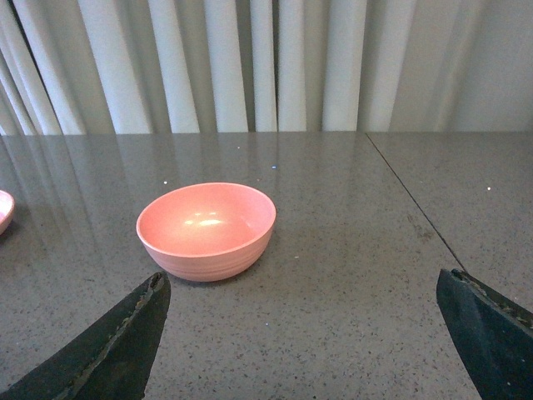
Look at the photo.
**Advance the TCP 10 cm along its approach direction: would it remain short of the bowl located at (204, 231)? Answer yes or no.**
Yes

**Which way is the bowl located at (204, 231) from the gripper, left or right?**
Left

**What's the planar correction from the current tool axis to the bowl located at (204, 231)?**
Left by 8.4 cm and down by 15.8 cm

